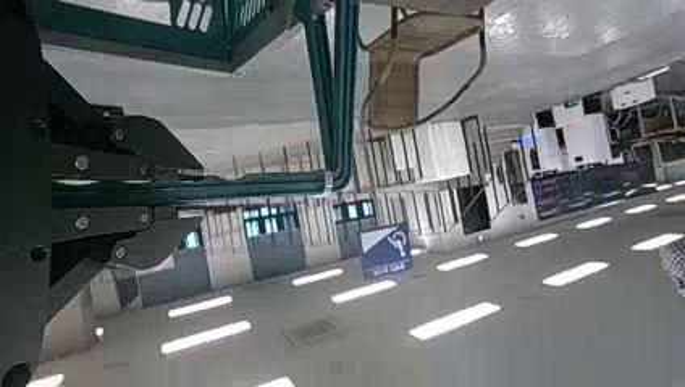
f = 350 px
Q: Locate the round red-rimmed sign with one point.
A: round red-rimmed sign not found
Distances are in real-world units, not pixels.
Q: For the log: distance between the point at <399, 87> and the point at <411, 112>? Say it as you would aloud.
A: fourteen centimetres
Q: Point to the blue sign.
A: <386, 250>
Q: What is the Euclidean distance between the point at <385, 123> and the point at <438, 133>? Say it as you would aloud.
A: three hundred seventy-six centimetres
